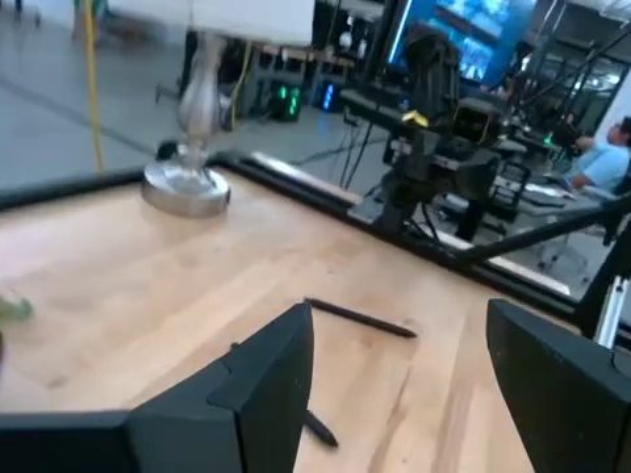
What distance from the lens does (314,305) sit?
52.0cm

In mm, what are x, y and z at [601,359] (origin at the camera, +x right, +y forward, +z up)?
(48, 66, -21)

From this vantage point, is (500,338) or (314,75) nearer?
(500,338)

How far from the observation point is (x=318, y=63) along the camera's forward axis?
229.39 inches

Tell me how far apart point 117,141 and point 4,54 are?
2327mm

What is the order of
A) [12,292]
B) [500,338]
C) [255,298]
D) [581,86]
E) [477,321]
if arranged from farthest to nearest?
[581,86], [477,321], [255,298], [12,292], [500,338]

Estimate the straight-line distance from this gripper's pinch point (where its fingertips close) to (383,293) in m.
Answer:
0.494

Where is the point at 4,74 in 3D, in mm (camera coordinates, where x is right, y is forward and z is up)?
(-2796, 4129, 1468)

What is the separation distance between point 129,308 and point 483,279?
1.783 feet

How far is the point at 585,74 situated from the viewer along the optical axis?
169.60 inches

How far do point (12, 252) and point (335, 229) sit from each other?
44.9 cm

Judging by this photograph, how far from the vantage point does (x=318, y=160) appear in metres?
4.280

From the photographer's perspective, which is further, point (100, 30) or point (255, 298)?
point (100, 30)

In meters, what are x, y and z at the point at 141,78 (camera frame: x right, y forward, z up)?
(-2.058, 5.288, 1.886)

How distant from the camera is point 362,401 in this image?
1.304 ft

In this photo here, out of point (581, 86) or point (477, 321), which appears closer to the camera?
point (477, 321)

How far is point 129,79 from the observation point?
521.5cm

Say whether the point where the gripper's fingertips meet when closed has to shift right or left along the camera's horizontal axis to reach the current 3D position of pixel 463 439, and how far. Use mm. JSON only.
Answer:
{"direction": "right", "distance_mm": 118}

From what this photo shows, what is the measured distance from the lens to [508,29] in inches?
59.98

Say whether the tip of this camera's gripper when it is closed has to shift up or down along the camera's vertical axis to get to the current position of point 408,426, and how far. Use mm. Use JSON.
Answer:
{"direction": "down", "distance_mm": 155}

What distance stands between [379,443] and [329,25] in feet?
19.874

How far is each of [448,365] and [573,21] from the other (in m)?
5.243

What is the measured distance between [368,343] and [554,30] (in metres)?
5.251

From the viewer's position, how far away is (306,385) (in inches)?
3.81

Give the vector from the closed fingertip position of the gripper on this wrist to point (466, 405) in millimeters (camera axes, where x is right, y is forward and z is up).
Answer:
(136, 318, -156)

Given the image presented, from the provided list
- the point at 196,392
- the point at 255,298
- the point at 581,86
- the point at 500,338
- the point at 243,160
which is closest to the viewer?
the point at 196,392

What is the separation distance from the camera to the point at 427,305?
1.947 ft
